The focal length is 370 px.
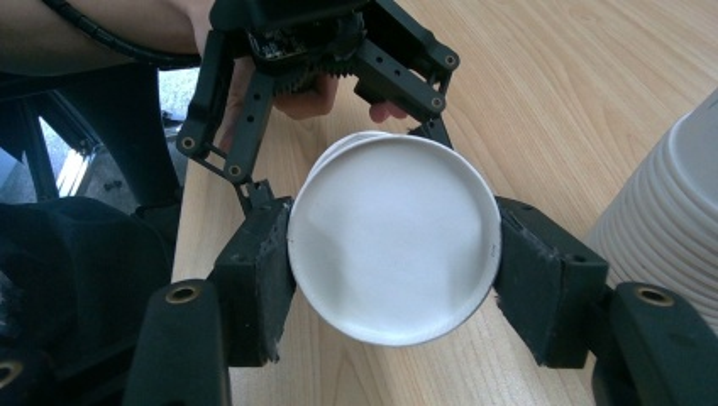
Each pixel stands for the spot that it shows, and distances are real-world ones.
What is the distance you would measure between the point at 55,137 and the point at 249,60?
5.086 ft

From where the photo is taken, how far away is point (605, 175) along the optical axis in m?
0.249

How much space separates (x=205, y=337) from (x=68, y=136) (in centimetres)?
150.4

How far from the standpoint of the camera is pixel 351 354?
7.60 inches

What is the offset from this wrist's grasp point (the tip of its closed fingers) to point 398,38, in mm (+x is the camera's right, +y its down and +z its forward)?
(11, -86, 64)

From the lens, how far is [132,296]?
278 mm

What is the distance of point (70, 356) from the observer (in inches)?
9.25

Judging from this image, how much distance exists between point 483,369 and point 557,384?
0.035 metres

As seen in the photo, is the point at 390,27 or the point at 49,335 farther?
the point at 49,335

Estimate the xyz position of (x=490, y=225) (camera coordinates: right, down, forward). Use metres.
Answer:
(0.033, 0.006, 0.091)

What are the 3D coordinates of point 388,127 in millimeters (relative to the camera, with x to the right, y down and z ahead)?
(24, -60, 296)

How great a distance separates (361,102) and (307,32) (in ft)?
0.537

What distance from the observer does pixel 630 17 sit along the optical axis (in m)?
0.365

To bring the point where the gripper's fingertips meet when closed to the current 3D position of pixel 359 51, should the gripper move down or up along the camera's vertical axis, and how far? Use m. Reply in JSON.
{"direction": "up", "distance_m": 0.075}

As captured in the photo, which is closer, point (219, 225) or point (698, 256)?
point (698, 256)

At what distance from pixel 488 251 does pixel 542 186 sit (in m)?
0.184

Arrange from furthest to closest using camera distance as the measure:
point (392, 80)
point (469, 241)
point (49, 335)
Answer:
point (49, 335) > point (392, 80) > point (469, 241)

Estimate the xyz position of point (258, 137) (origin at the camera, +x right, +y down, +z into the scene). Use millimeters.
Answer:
(-44, -28, 161)

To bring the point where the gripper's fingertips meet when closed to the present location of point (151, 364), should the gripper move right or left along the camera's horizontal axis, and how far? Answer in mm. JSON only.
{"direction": "left", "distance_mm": 37}

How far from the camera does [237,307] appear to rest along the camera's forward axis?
0.070 meters

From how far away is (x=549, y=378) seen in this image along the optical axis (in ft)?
0.584

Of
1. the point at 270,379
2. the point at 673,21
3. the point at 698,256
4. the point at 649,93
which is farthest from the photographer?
the point at 673,21

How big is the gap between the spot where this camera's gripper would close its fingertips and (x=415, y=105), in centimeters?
8.1

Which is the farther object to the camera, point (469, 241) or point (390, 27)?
point (390, 27)

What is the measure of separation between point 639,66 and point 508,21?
0.129m

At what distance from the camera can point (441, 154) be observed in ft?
0.293

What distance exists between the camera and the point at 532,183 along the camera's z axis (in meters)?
0.250
